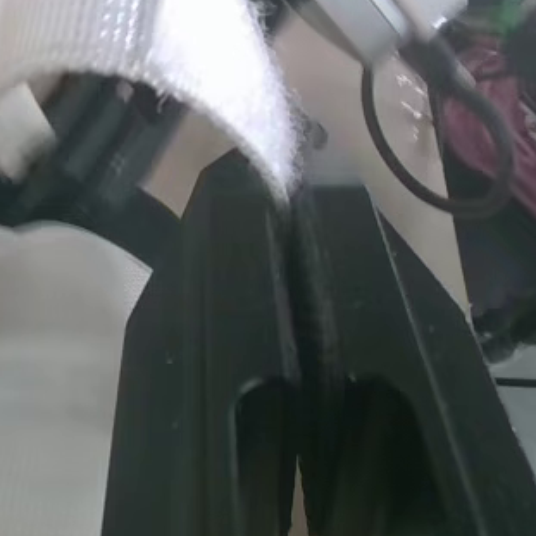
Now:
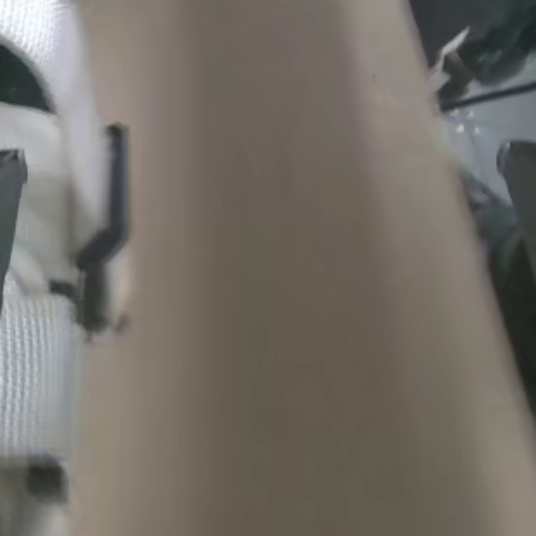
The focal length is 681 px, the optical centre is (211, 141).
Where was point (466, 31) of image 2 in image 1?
[470, 306]
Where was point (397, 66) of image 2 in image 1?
hidden
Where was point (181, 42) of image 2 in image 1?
hidden
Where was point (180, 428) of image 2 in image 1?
out of view
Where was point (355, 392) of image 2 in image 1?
out of view
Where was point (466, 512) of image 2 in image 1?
out of view
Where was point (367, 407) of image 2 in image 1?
out of view
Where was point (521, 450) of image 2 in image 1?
out of view
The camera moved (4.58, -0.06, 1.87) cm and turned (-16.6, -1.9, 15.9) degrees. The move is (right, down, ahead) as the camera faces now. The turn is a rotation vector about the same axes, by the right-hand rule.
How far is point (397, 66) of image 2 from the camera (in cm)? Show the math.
In image 1: hidden, so can't triangulate
Depth by eye ~ 28.5 cm
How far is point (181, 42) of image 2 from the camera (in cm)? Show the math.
In image 1: hidden, so can't triangulate
Depth by eye ~ 24.6 cm
